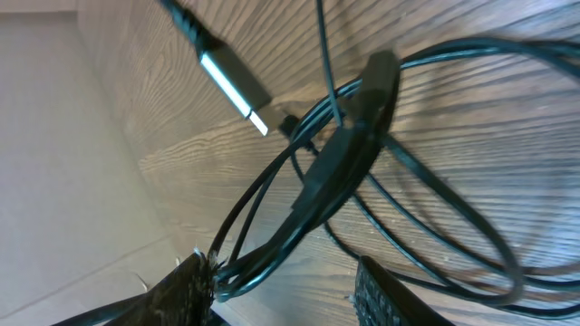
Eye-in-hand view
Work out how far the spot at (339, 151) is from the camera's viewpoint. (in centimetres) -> 9.7 centimetres
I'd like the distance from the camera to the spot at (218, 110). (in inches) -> 13.3 inches
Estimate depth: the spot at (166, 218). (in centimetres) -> 77.8 centimetres
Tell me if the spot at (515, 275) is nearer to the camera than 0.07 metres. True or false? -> False
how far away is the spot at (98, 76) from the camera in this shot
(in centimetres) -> 77.9 centimetres
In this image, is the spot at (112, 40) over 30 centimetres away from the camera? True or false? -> True
